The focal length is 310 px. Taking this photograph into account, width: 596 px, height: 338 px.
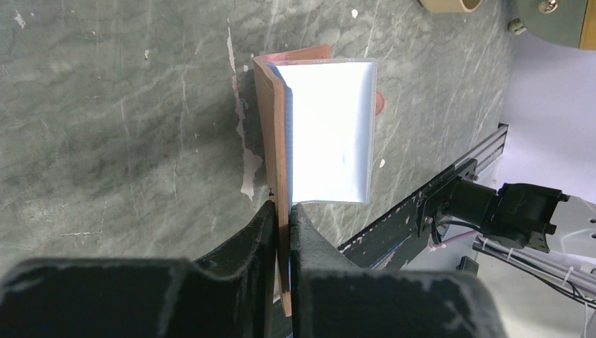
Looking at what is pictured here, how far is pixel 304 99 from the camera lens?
17.6 cm

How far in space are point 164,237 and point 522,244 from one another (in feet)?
1.43

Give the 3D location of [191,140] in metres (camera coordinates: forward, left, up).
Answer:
(0.183, 0.063, 0.017)

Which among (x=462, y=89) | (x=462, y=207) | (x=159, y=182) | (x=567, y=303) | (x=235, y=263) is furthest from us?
(x=567, y=303)

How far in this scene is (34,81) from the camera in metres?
0.13

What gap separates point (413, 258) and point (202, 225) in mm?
393

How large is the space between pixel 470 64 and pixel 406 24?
7.69 inches

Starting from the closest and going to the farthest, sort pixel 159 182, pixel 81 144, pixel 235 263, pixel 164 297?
1. pixel 164 297
2. pixel 235 263
3. pixel 81 144
4. pixel 159 182

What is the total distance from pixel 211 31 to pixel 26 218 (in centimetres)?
12.9

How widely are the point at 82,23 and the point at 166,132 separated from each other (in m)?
0.06

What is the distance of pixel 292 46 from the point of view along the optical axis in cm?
21.3

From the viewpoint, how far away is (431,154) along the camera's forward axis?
0.43 metres

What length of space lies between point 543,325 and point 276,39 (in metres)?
1.15

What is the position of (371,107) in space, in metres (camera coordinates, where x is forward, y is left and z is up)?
(0.180, -0.043, 0.036)

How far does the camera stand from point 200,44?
0.17 metres

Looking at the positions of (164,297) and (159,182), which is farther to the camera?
(159,182)

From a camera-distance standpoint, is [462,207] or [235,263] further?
[462,207]

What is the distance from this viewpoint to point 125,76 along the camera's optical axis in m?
0.15

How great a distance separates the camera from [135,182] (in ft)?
0.55

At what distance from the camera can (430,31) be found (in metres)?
0.33

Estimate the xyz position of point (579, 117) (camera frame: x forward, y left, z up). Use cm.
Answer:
(57.3, -52.9, 9.7)

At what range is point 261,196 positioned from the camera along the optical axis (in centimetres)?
23.4

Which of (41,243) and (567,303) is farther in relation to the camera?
(567,303)
